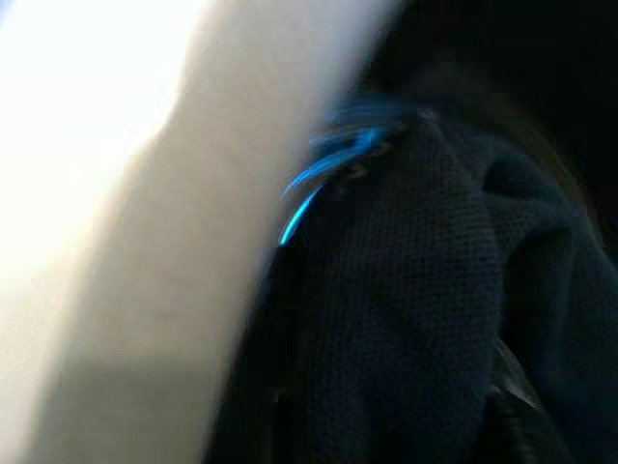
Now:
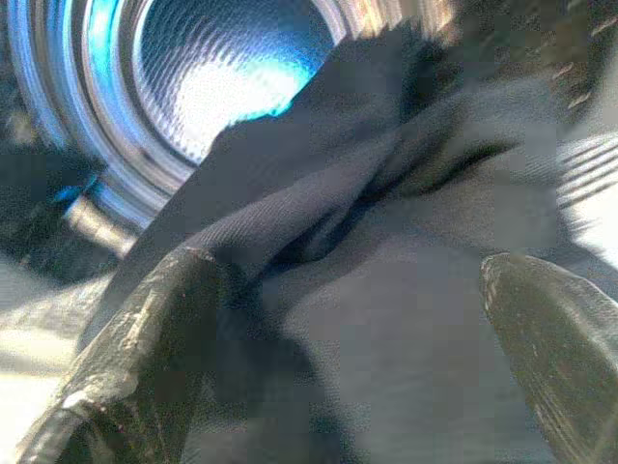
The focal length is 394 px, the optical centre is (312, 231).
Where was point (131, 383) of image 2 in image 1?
moved
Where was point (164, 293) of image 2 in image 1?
moved
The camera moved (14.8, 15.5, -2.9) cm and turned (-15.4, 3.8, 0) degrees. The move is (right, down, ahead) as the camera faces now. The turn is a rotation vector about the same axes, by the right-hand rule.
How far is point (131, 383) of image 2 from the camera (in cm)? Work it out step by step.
In image 1: it moved, so can't triangulate
Depth ≈ 5.8 cm
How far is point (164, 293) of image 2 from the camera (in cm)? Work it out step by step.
In image 1: it moved, so can't triangulate
Depth ≈ 7.1 cm
